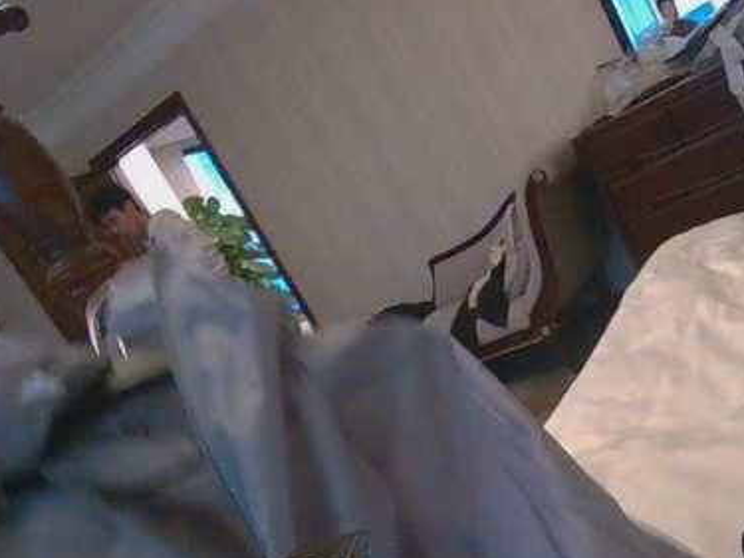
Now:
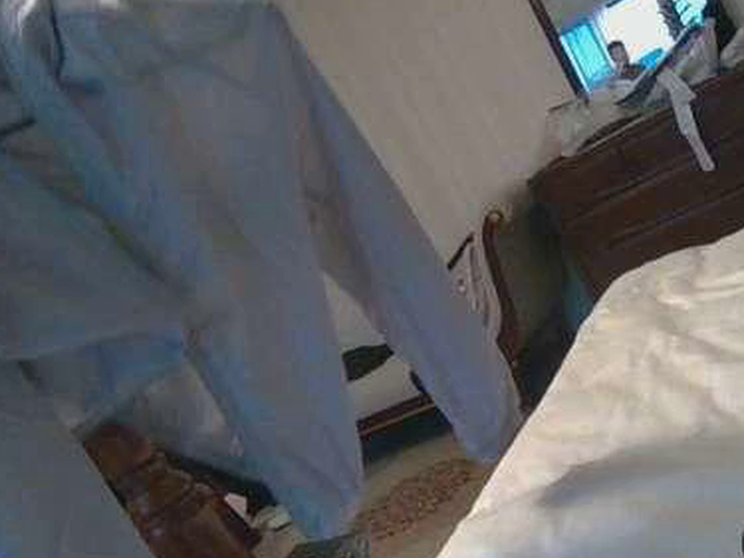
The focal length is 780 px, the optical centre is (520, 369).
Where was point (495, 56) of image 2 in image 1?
[542, 11]
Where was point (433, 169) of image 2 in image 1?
[476, 127]
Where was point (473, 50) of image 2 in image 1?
[520, 4]
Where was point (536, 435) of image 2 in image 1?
[579, 401]
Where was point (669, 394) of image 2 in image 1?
[717, 363]
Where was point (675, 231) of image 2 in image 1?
[721, 194]
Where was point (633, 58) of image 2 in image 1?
[682, 13]
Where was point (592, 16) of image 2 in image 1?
out of view
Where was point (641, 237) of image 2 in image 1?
[686, 200]
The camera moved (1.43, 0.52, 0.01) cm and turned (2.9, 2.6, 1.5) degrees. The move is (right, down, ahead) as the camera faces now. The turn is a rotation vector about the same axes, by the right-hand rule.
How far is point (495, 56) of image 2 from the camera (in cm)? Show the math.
Match in image 1: (542, 11)
Lens distortion: small
Corrected for the turn = (542, 11) rotated by (-2.9, -2.6, -1.5) degrees = (498, 58)
Disparity in x = 498 − 495 = 3 px, too small to triangulate
Estimated depth ≈ 354.6 cm
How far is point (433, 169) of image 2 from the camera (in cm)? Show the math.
Match in image 1: (476, 127)
Lens distortion: small
Corrected for the turn = (476, 127) rotated by (-2.9, -2.6, -1.5) degrees = (436, 171)
Disparity in x = 436 − 433 = 3 px, too small to triangulate
Estimated depth ≈ 387.0 cm
